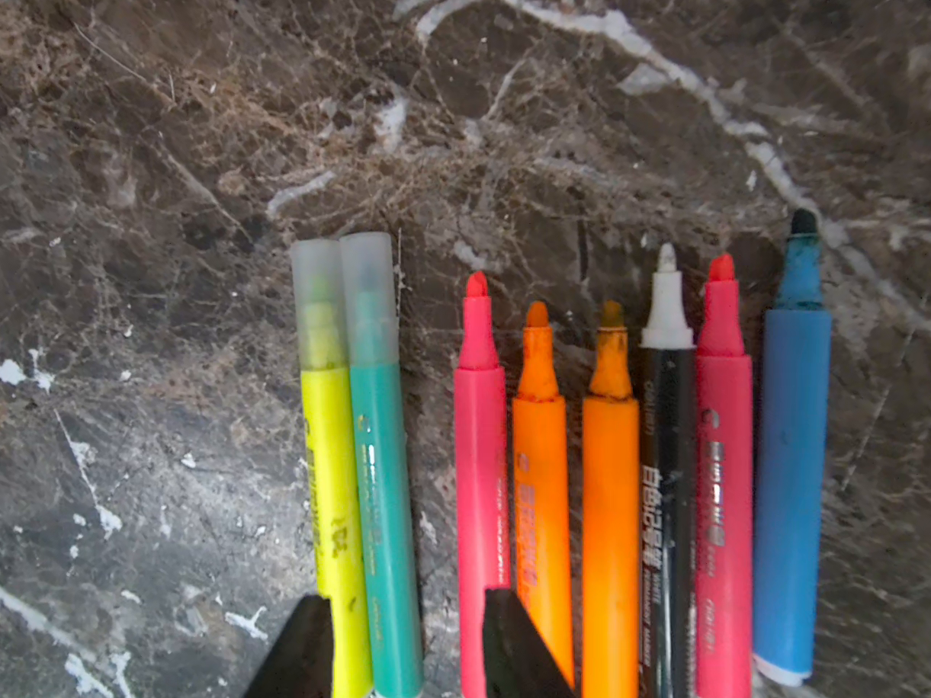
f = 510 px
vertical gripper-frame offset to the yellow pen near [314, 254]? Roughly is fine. 4cm up.
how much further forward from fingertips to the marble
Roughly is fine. Around 12cm.
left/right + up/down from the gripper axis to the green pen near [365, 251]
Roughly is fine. 1cm to the left, 4cm up.
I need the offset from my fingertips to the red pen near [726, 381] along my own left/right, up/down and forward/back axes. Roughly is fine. 9cm to the right, 1cm up, 6cm forward.
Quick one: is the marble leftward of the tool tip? Yes.
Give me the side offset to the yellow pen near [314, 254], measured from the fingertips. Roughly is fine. 3cm to the left.
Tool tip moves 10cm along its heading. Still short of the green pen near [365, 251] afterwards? No.
